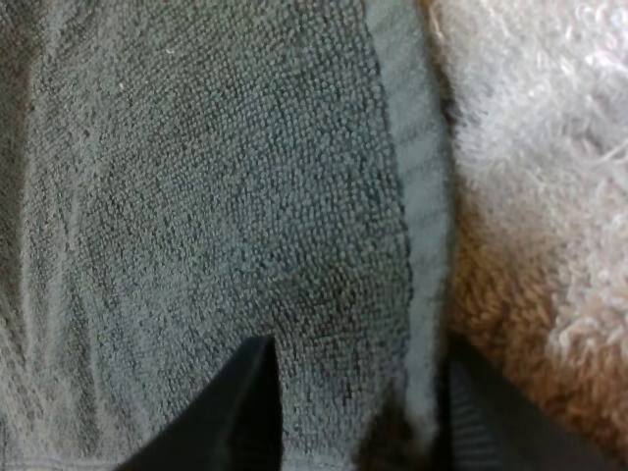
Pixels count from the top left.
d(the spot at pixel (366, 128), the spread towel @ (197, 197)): 0.058 m
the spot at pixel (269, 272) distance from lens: 0.141 m
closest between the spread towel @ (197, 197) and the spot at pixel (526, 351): the spot at pixel (526, 351)
